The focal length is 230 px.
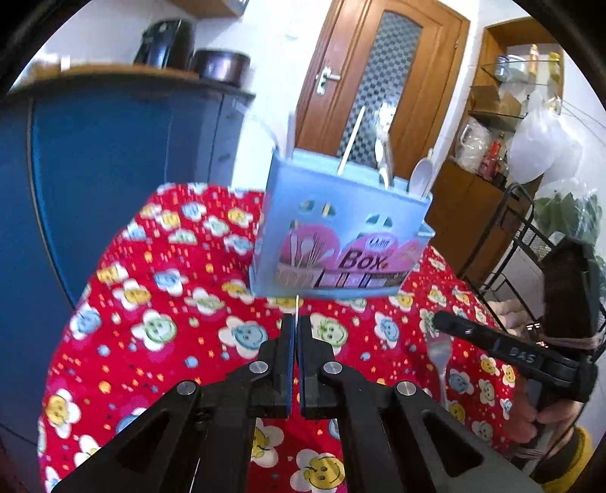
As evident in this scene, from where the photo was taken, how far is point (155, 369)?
0.13 metres

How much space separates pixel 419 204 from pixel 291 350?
0.588 feet

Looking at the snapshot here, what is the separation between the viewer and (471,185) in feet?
2.78

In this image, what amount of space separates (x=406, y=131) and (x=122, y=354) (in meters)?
1.54

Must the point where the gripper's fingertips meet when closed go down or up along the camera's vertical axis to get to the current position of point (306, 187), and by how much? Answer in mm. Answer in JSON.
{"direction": "up", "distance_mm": 89}

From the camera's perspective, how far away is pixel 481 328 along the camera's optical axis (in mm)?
141

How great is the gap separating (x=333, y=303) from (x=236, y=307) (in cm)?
9.5

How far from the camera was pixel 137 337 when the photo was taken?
145mm

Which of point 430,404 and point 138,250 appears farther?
point 138,250

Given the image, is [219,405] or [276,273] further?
[276,273]

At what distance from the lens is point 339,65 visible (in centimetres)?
95.5

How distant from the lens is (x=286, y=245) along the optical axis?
19.7 cm

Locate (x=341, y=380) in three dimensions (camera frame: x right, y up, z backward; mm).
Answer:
(15, -41, -70)

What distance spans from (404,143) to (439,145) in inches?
9.64

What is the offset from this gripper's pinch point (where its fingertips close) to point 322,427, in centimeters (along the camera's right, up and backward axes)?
(1.8, -8.7, -0.6)

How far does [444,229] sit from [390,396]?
120.7cm

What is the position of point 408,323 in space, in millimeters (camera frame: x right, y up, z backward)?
(128, -74, -244)

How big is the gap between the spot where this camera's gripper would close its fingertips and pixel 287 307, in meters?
0.08

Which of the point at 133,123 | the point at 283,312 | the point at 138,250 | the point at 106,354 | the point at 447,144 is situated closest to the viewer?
the point at 106,354

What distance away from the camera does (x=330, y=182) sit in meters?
0.17

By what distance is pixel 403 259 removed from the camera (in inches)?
9.50

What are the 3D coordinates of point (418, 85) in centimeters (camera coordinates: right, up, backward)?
(71.0, 103.2, -95.9)

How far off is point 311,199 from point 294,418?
0.16 metres

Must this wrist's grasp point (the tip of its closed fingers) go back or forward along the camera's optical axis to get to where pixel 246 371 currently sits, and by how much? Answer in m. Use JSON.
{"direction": "back", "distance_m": 0.056}

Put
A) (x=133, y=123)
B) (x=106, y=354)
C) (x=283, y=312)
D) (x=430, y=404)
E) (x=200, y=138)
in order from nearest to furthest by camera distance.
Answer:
(x=430, y=404)
(x=106, y=354)
(x=283, y=312)
(x=133, y=123)
(x=200, y=138)

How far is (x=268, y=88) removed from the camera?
108.8 cm

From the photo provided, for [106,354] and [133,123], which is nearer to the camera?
[106,354]
